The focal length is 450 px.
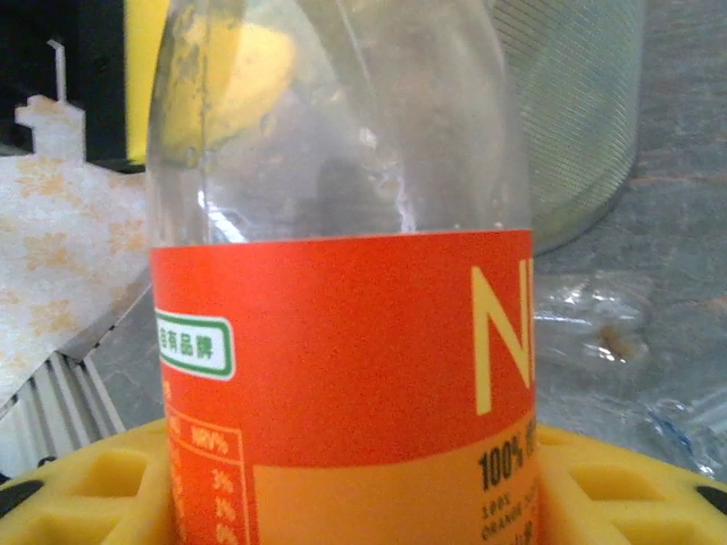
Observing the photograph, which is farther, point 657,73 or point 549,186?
point 657,73

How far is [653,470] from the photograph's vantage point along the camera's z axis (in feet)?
0.222

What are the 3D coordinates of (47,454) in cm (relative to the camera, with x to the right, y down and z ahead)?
(-35.9, 20.8, 49.2)

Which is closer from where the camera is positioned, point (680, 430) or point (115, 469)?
point (115, 469)

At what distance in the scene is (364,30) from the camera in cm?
6.2

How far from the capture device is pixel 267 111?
0.200ft

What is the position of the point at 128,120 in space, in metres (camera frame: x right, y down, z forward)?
(-0.074, -0.046, 0.136)

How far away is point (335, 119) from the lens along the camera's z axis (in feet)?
0.199

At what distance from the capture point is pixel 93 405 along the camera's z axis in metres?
0.505

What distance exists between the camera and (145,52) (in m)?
0.136

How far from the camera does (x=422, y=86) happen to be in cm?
6.4

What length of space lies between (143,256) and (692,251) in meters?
0.650

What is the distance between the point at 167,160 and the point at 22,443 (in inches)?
25.15

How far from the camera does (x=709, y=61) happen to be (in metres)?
0.364

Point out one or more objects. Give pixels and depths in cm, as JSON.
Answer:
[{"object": "nutrition table", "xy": [210, 483], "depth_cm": 5.3}, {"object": "white badge", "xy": [193, 344], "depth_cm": 5.5}, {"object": "orange-labelled bottle", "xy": [341, 375], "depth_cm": 4.8}]

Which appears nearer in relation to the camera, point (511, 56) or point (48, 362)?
point (511, 56)

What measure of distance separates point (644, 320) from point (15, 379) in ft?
2.397

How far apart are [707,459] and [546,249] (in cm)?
17.2
